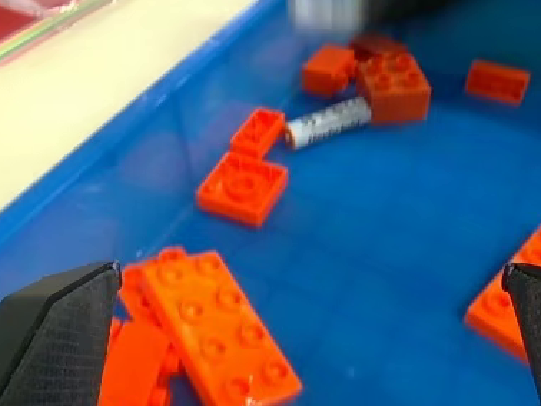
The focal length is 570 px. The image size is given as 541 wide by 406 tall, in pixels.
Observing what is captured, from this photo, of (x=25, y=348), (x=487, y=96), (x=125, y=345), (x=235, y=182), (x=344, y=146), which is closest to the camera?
(x=25, y=348)

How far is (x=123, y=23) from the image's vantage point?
15.49 inches

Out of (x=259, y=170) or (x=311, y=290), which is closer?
(x=311, y=290)

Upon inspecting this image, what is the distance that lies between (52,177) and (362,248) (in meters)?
0.124

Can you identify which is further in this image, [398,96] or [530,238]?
[398,96]

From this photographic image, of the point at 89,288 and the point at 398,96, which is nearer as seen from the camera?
the point at 89,288

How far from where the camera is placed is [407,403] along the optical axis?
18.6 cm

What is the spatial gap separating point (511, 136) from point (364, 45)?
0.096 metres

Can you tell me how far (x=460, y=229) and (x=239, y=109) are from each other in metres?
0.114

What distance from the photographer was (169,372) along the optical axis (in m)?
0.185

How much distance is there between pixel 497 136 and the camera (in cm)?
28.9

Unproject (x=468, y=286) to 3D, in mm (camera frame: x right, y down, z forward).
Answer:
(77, 33, 221)

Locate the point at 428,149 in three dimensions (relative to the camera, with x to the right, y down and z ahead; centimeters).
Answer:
(7.7, -2.6, 28.1)

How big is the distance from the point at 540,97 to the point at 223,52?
18.1cm

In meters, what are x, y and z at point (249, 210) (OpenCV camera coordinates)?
(-0.009, 0.004, 0.237)

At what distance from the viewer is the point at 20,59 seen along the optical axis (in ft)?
1.184

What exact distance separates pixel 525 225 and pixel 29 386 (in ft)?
0.745

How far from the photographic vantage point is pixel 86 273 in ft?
0.293

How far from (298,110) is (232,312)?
0.472ft

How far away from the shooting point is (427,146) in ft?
0.929

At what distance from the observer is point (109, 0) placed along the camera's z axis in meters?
0.415

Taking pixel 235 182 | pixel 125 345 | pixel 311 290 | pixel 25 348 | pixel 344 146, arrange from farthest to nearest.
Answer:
1. pixel 344 146
2. pixel 235 182
3. pixel 311 290
4. pixel 125 345
5. pixel 25 348

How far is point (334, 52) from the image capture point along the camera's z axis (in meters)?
0.324
